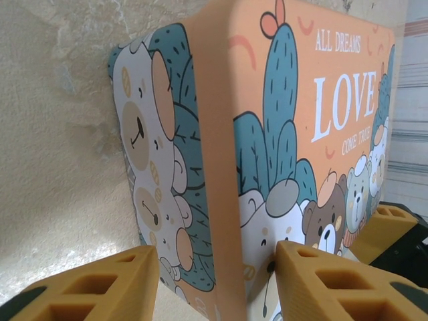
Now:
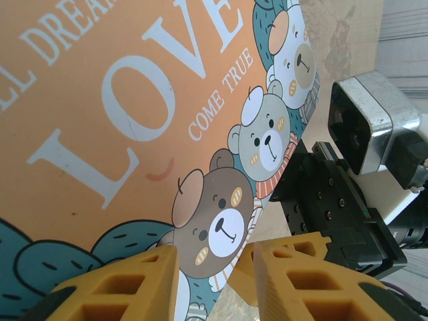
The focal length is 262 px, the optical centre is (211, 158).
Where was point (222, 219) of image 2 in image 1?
[329, 231]
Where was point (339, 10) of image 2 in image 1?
hidden
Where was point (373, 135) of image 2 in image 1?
out of view
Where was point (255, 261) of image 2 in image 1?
on the gripper
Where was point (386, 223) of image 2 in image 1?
out of view
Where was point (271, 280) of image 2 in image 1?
on the gripper
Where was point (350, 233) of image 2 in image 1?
out of view
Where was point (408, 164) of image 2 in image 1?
out of view
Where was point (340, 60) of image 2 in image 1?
hidden
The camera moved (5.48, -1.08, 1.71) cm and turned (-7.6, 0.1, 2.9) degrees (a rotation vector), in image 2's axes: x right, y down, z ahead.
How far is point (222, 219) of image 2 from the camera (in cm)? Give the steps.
Same point in image 1: (329, 231)
Lens distortion: small
With the camera's turn undone = (329, 231) rotated by (7.6, -0.1, -2.9) degrees = (328, 189)
Parallax in x = 328 - 222 = 106 px
Pixels from centre = 328 - 211 = 117 px
Depth = (focal length * move right - pixels from centre * move ahead) / parallax = (262 * 5.48 - 117 * 1.71) / 106 = (1435.76 - 200.07) / 106 = 1235.69 / 106 = 11.7 cm
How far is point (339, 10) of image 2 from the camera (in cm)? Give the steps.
Same point in image 1: hidden, so can't triangulate
Depth by eye ~ 33.2 cm
